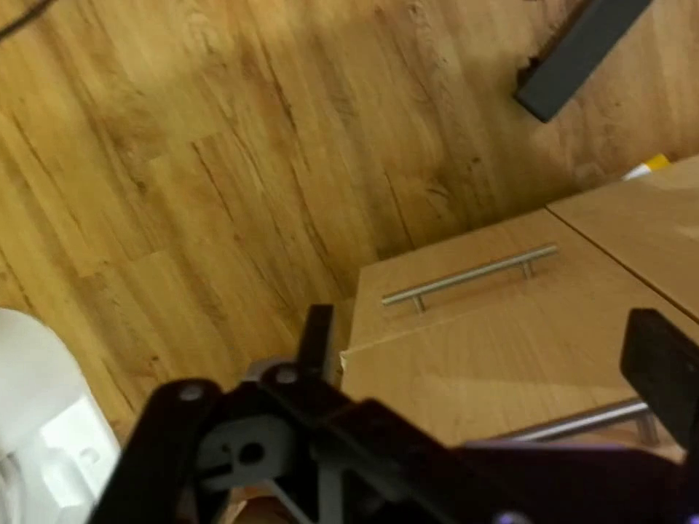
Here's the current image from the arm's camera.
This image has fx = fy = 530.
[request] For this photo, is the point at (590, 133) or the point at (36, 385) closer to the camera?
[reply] The point at (590, 133)
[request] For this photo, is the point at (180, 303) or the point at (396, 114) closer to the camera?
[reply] The point at (396, 114)
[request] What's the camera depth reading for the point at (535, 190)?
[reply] 87.0 centimetres
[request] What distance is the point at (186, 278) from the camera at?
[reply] 98.0 centimetres
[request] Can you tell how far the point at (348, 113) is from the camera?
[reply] 86.3 centimetres
